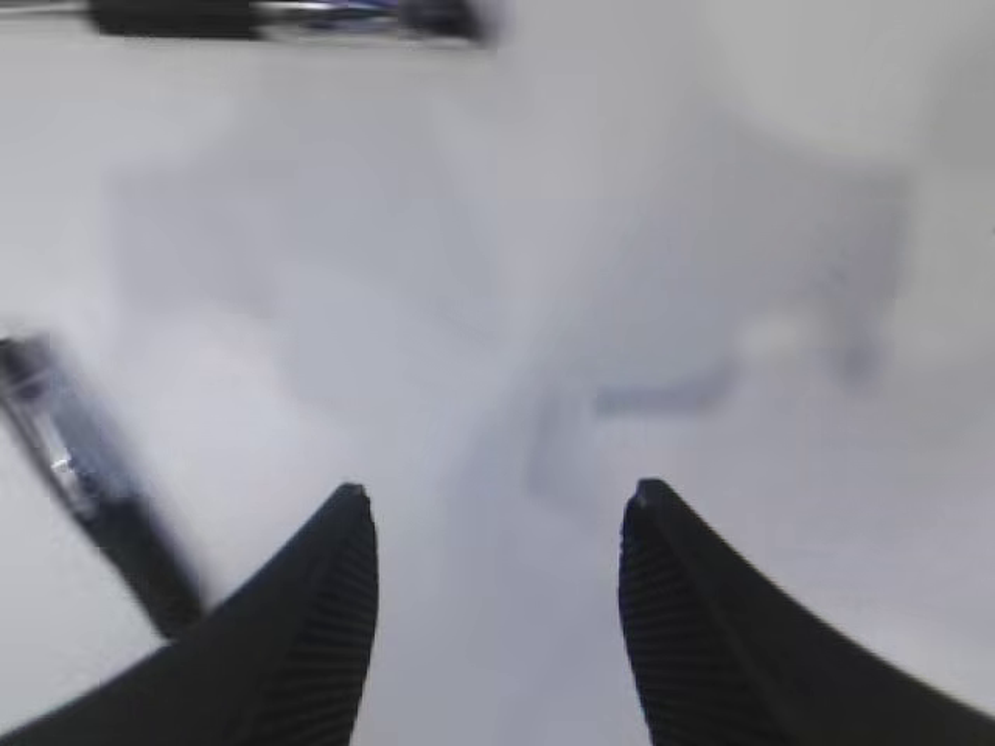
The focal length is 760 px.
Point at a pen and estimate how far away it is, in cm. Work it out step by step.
Location: (64, 435)
Endpoints: (61, 504), (125, 465)
Size in pixels = √((125 - 61)² + (504 - 465)²) = 75 px
True size ≈ 1.6 cm
Distance = focal length × true size / size in pixels = 760 × 1.6 / 75 = 16.2 cm
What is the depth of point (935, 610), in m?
0.160
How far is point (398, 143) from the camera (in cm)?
14.0
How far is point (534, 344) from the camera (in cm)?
14.8
